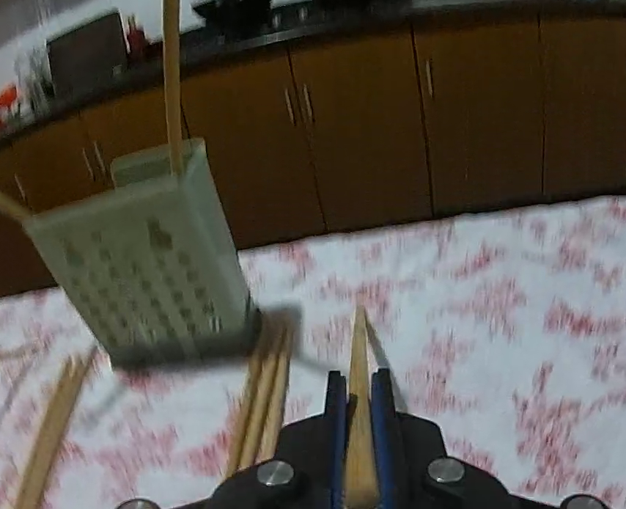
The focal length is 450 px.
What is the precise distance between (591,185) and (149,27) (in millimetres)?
1942

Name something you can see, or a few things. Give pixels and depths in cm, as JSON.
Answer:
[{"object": "holder", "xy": [149, 266], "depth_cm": 28.2}]

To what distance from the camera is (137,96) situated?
1.35m

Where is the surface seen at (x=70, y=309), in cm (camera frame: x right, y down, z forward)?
(-26.6, 5.6, 43.8)

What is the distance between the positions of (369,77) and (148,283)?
119.0cm

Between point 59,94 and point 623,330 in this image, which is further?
point 59,94

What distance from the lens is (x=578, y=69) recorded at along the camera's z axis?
1.21m

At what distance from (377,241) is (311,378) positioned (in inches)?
6.46

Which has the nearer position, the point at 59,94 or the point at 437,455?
the point at 437,455

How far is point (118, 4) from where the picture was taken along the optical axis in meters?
1.67

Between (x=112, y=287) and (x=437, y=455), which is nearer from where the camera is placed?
(x=437, y=455)

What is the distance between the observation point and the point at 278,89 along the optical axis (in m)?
1.34

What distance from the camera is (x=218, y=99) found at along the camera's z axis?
135.8cm

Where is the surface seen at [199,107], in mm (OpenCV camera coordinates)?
(-374, -475, 1376)

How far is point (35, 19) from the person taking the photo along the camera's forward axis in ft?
5.53

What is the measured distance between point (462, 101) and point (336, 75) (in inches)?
16.01

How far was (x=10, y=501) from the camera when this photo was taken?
0.24m

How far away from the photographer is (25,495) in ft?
0.79
